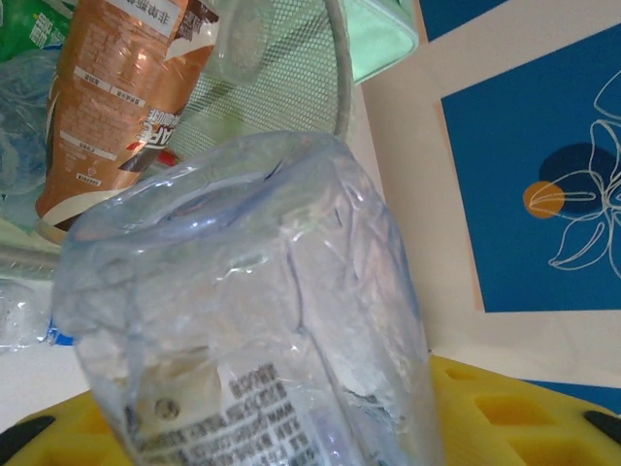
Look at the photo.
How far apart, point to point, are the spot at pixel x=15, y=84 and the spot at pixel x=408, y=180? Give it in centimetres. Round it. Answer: Approx. 69 centimeters
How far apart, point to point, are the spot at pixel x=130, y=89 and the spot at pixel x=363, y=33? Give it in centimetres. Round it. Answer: Approx. 33 centimeters
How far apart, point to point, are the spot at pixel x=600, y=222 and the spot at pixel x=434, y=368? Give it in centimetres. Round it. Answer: Approx. 66 centimeters
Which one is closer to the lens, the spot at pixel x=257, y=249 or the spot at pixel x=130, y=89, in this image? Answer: The spot at pixel x=257, y=249
